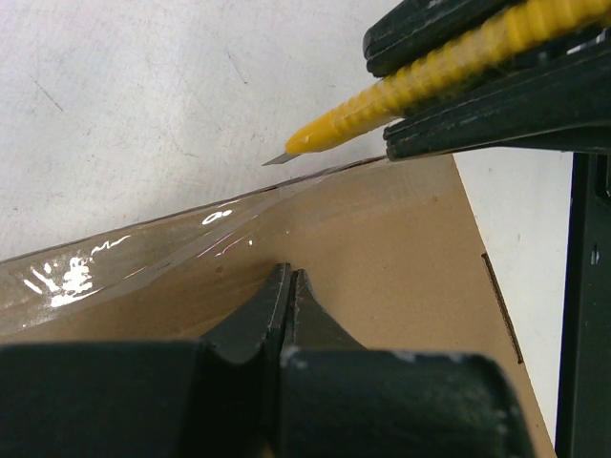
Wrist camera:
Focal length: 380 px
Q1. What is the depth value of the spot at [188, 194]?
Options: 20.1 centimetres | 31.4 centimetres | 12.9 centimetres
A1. 20.1 centimetres

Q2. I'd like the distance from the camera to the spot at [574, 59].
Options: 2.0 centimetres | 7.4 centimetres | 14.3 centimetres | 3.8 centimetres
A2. 7.4 centimetres

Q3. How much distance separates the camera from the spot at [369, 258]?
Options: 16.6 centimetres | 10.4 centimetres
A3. 16.6 centimetres

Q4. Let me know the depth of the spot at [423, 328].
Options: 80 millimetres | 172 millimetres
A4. 172 millimetres

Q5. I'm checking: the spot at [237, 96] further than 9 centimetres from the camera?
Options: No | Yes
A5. Yes

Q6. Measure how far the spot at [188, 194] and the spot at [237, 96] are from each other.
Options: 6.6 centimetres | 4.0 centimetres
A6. 6.6 centimetres

